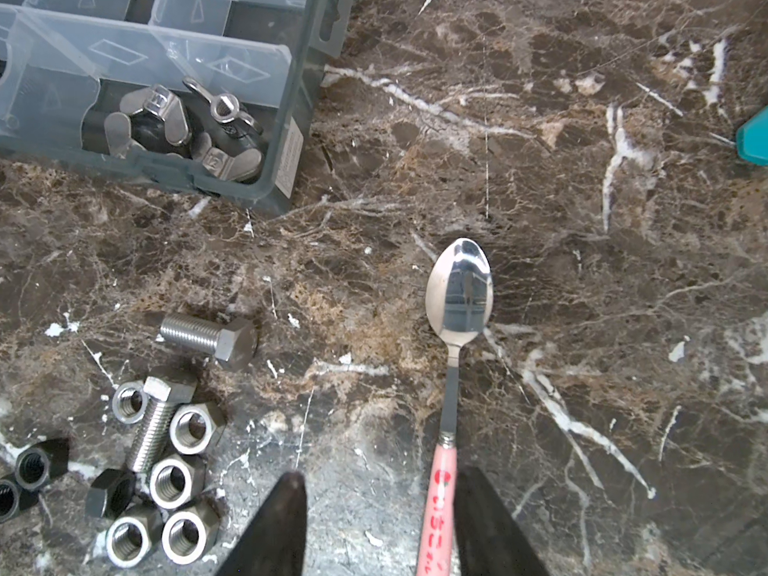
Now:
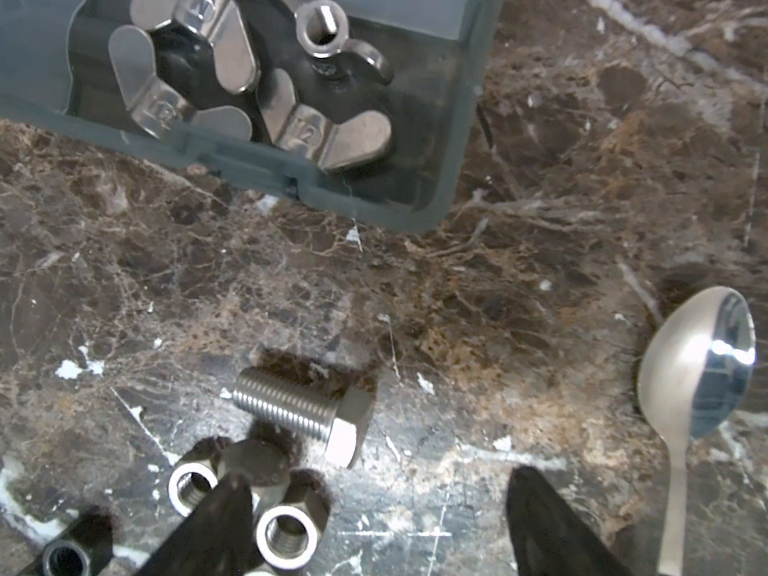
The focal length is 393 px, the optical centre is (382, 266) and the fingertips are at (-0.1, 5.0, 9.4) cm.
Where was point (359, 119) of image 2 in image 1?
[244, 153]
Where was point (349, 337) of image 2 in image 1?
[244, 293]
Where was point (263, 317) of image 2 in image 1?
[188, 283]
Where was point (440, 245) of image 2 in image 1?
[302, 230]
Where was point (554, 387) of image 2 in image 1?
[377, 316]
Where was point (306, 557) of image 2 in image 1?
[204, 445]
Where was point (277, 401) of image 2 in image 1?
[187, 330]
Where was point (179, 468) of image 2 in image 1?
[121, 387]
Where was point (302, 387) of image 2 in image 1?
[206, 320]
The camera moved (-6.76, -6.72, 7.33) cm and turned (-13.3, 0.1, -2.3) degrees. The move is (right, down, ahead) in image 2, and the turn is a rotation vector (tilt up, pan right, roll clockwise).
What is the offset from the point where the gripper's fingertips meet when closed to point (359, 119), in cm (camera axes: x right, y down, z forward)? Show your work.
Match in image 1: (244, 153)
Lens distortion: small
Without the rotation = (244, 153) rotated by (13.3, -0.1, 2.3) degrees = (236, 39)
Parallax in x = 236 - 359 = -123 px
Pixels from centre = 236 - 382 = -146 px
Depth = (focal length * move right - pixels from centre * move ahead) / parallax = (393 * (-6.76) - (-146) * 7.33) / (-123) = (-2656.68 - (-1070.18)) / (-123) = -1586.5 / (-123) = 12.9 cm
Right of the camera ~ -0.8 cm
Down from the camera ~ -4.5 cm
Offset = (right, down, depth) - fingertips = (-0.8, -4.5, 12.9) - (-0.1, 5.0, 9.4) = (-0.7, -9.5, 3.5) cm
Between the fingers? no
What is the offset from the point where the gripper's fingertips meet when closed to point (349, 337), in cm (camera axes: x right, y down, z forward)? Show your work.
Match in image 1: (244, 293)
Lens distortion: small
Without the rotation = (244, 293) rotated by (13.3, -0.1, 2.3) degrees = (242, 195)
Parallax in y = 195 - 337 = -142 px
Pixels from centre = 195 - 266 = -71 px
Depth = (focal length * move down - pixels from centre * move ahead) / parallax = (393 * (-6.72) - (-71) * 7.33) / (-142) = (-2640.96 - (-520.43)) / (-142) = -2120.53 / (-142) = 14.9 cm
Right of the camera ~ -1.3 cm
Down from the camera ~ 2.5 cm
Offset = (right, down, depth) - fingertips = (-1.3, 2.5, 14.9) - (-0.1, 5.0, 9.4) = (-1.2, -2.5, 5.5) cm
Between the fingers? no
